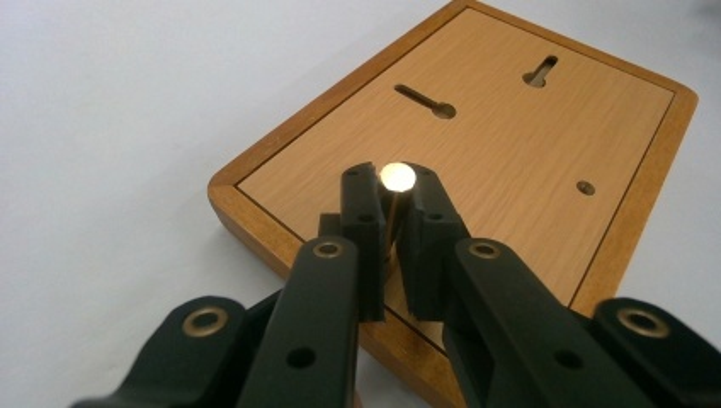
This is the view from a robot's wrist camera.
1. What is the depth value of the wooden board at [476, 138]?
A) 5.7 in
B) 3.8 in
A) 5.7 in
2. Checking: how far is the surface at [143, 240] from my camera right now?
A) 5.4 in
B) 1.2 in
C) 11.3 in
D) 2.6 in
A) 5.4 in
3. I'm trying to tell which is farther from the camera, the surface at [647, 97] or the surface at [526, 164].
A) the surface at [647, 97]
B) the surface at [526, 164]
A) the surface at [647, 97]
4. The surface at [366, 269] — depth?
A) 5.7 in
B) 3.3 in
B) 3.3 in
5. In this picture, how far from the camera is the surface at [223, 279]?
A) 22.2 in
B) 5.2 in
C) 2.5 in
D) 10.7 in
B) 5.2 in
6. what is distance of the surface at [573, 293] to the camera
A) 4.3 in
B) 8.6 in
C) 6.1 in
A) 4.3 in
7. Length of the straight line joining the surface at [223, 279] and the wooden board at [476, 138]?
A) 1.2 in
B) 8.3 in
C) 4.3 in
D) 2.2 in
C) 4.3 in
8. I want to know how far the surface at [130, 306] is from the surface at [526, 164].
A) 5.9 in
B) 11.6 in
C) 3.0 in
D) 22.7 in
A) 5.9 in
